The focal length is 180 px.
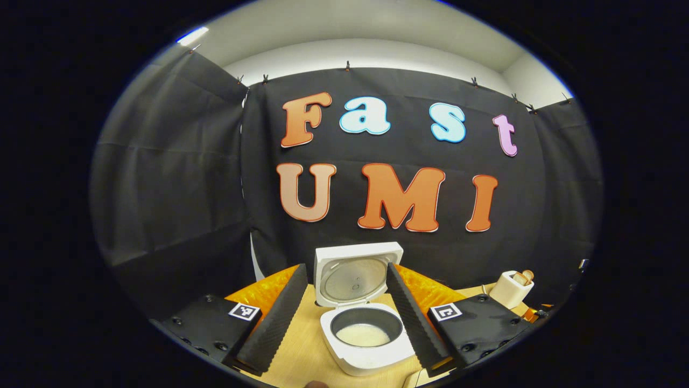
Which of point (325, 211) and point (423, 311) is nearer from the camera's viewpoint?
point (423, 311)

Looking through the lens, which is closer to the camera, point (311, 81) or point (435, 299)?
point (435, 299)

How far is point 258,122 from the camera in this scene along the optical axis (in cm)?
79.4

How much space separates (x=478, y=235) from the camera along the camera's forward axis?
0.608m

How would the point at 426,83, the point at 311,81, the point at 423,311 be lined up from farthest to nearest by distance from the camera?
the point at 311,81 → the point at 426,83 → the point at 423,311

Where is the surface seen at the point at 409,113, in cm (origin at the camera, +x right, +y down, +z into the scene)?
(28.9, -41.2, 64.0)

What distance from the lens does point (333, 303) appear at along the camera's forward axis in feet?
1.252

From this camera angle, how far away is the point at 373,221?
69.3 cm

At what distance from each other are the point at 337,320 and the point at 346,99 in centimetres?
95.1

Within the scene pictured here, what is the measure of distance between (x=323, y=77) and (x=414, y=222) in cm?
92.8

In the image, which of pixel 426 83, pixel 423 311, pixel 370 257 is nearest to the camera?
pixel 423 311

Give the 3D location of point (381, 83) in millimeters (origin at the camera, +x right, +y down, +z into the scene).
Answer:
(179, -614, 653)

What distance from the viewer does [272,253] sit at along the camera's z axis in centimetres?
86.8

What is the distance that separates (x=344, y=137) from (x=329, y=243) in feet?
1.783

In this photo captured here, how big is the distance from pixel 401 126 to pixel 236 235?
97.1cm

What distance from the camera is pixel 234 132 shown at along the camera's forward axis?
29.26 inches

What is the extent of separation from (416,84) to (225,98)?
3.267 ft

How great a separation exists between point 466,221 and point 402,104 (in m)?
0.665

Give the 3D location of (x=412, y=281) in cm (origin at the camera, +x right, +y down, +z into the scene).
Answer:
(5.1, 7.2, 10.7)

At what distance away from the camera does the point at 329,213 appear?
744 mm

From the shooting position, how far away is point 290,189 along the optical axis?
2.559 ft

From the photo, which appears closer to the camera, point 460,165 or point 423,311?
point 423,311

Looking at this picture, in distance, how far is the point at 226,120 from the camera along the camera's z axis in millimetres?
672
